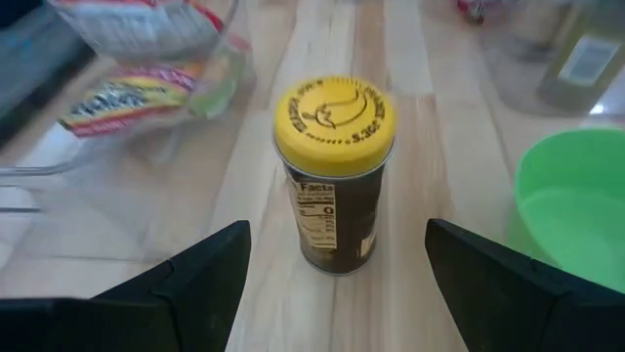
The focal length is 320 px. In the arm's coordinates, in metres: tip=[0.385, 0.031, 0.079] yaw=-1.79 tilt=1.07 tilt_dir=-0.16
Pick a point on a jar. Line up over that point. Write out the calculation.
Jar: at (333, 176)
Going straight down, the gripper lands at: (351, 321)
Gap right in the picture ≈ -0.002 m
Gap up in the picture ≈ 0.020 m
Picture right, in the arm's axes = (cos(yaw), sin(yaw)) = (cos(-1.79), sin(-1.79)) = (-0.217, -0.976)
Picture up, in the arm's axes = (-sin(yaw), cos(yaw)) = (0.976, -0.217)
Move = gap right × picture right + gap up × picture up = -0.002 × (-0.217, -0.976) + 0.020 × (0.976, -0.217) = (0.020, -0.002) m
New position = tip + move = (0.385, 0.031) + (0.020, -0.002) = (0.405, 0.029) m
Distance to move = √(0.020² + (-0.002)²) = 0.02010 m
Lined up already (within 0.02 m)? 0.02010 ≥ 0.02, so no
